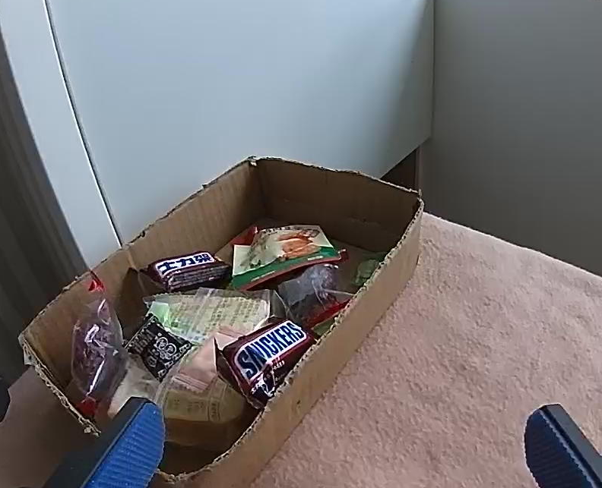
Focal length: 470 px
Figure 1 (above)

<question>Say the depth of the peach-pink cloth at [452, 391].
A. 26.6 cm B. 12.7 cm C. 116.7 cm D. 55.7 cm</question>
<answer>A. 26.6 cm</answer>
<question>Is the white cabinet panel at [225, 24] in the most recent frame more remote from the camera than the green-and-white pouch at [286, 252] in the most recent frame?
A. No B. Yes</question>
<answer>B. Yes</answer>
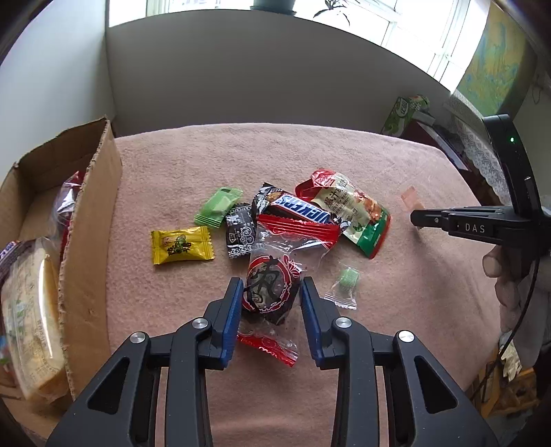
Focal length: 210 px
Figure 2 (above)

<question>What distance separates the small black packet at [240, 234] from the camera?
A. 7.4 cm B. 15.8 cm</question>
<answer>B. 15.8 cm</answer>
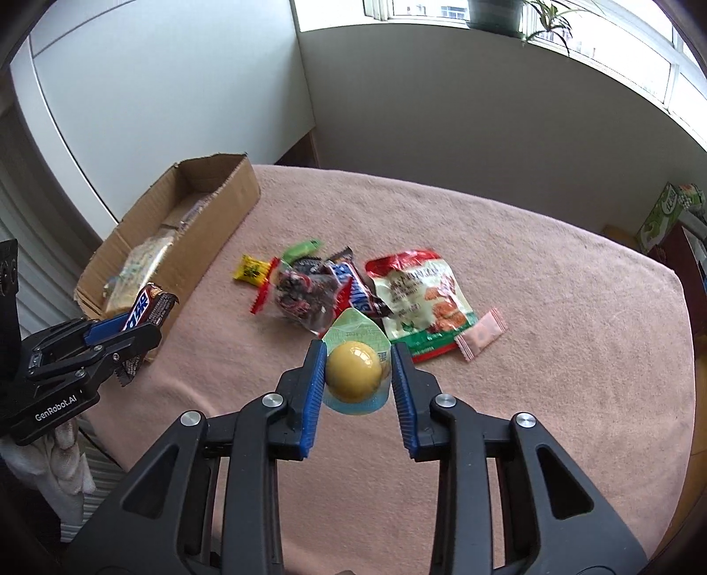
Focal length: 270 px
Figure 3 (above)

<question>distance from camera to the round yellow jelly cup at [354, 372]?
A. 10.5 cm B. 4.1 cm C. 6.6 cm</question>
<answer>A. 10.5 cm</answer>
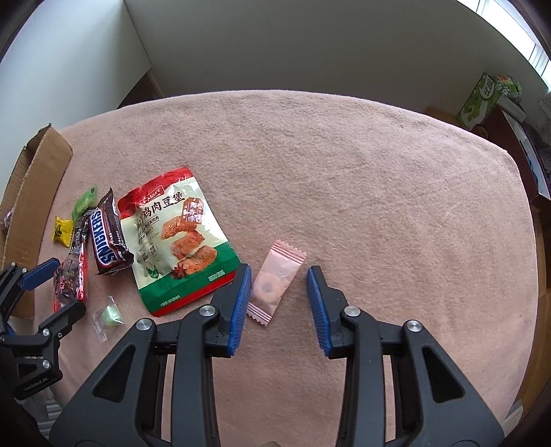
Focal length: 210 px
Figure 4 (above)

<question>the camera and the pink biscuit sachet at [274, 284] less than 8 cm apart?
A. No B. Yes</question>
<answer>A. No</answer>
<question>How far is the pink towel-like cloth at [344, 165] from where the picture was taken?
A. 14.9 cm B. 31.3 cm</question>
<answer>A. 14.9 cm</answer>
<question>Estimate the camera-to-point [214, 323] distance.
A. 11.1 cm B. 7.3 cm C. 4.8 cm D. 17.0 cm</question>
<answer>B. 7.3 cm</answer>
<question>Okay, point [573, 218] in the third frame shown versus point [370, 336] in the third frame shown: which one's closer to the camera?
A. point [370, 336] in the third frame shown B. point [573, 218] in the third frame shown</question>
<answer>A. point [370, 336] in the third frame shown</answer>
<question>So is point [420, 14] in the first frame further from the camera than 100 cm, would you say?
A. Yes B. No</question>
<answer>B. No</answer>
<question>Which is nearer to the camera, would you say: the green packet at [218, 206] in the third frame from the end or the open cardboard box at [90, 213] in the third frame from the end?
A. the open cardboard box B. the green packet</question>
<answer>A. the open cardboard box</answer>
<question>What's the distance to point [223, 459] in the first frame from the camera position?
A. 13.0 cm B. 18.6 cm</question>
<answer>B. 18.6 cm</answer>
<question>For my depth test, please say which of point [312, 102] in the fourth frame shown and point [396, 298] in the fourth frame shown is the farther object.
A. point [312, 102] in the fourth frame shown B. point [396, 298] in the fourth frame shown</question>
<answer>A. point [312, 102] in the fourth frame shown</answer>
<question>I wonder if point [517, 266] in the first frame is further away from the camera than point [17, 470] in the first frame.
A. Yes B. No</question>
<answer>A. Yes</answer>
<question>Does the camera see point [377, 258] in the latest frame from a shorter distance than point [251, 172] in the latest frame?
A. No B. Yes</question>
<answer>B. Yes</answer>
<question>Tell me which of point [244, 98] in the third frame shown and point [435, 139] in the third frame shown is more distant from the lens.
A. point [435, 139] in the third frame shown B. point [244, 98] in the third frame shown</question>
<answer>A. point [435, 139] in the third frame shown</answer>
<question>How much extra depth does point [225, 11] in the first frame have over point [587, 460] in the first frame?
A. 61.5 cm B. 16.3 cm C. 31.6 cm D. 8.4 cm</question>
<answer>C. 31.6 cm</answer>
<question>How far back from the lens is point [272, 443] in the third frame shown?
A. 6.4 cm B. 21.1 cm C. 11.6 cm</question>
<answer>A. 6.4 cm</answer>
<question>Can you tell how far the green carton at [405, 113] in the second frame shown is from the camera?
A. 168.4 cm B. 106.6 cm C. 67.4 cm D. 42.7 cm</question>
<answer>C. 67.4 cm</answer>
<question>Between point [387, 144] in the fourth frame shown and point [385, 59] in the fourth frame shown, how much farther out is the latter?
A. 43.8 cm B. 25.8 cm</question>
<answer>B. 25.8 cm</answer>
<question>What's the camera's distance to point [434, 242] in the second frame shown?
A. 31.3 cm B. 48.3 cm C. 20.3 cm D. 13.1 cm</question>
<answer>C. 20.3 cm</answer>
